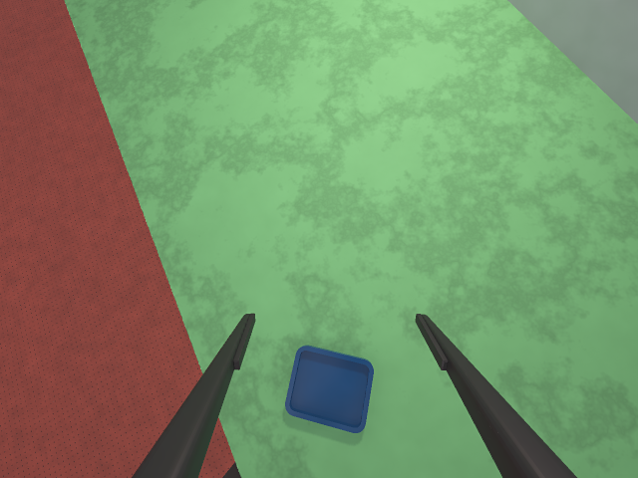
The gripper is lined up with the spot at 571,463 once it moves 302 millimeters right and 296 millimeters down.
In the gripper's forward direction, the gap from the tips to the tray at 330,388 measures 194 millimeters.
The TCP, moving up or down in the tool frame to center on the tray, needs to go 249 millimeters down.
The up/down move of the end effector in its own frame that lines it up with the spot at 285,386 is 255 millimeters down.
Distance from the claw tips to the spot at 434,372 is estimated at 333 millimeters.
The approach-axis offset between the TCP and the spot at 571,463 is 123 millimeters.
